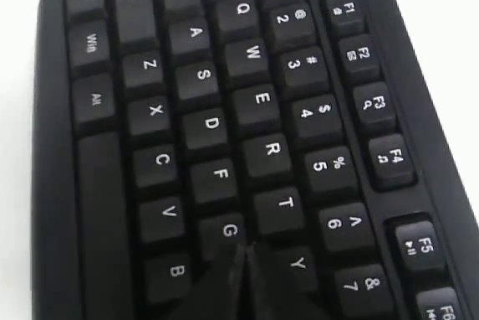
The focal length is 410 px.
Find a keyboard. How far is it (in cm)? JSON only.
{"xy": [204, 123], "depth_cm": 14.1}
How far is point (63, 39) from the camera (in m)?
0.16
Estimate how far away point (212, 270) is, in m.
0.10
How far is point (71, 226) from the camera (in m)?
0.14
